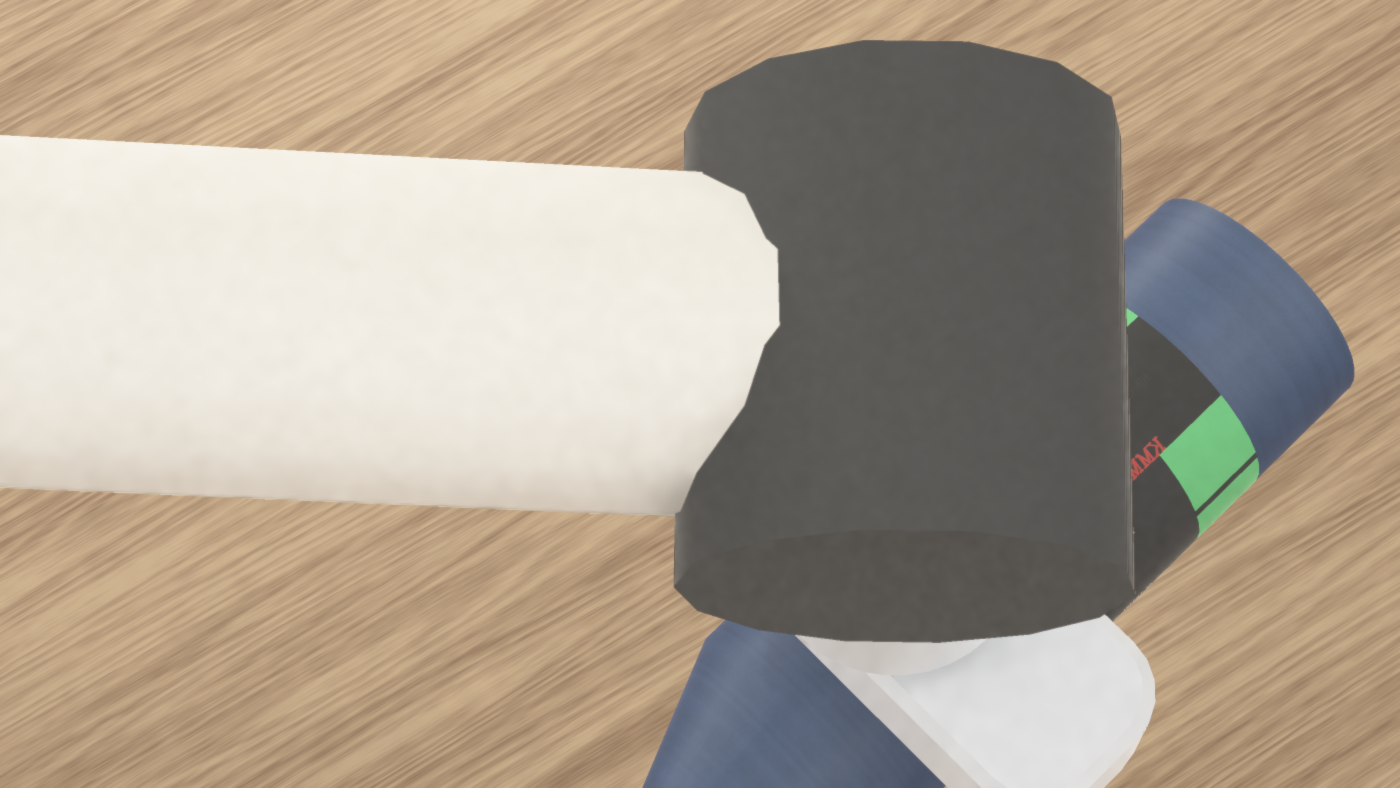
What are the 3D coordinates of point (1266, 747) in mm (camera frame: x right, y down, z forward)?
(228, 142, 1093)

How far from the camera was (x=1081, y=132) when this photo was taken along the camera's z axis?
50.9cm

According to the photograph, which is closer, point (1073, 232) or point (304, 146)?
point (1073, 232)

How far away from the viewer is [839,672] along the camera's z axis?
0.688 metres

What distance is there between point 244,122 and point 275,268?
71.3 centimetres

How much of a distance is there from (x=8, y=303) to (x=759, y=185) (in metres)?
0.137

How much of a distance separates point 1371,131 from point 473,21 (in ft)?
1.294

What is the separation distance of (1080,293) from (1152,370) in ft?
0.841

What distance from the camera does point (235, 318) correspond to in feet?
1.586

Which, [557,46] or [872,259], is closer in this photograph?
[872,259]

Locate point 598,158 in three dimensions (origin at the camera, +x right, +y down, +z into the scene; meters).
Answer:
(-0.044, -0.102, 1.175)

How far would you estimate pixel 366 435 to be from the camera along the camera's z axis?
492mm

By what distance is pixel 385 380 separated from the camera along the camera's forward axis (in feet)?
1.596

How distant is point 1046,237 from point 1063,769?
0.191 m

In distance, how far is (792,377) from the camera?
1.594 feet

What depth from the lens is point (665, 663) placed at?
3.625ft

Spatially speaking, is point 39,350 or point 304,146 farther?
point 304,146

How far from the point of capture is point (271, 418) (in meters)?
0.489

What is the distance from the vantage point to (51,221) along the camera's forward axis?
19.09 inches

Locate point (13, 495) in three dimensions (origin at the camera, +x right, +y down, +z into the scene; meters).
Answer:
(-0.285, 0.042, 1.128)

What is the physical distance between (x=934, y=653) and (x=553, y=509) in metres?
0.147
